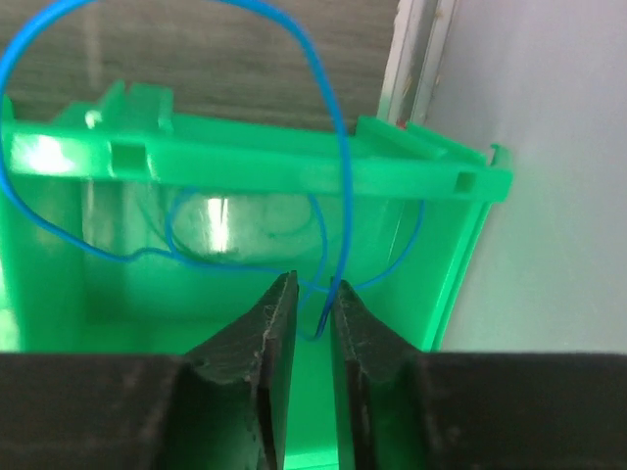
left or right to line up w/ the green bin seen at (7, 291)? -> Left.
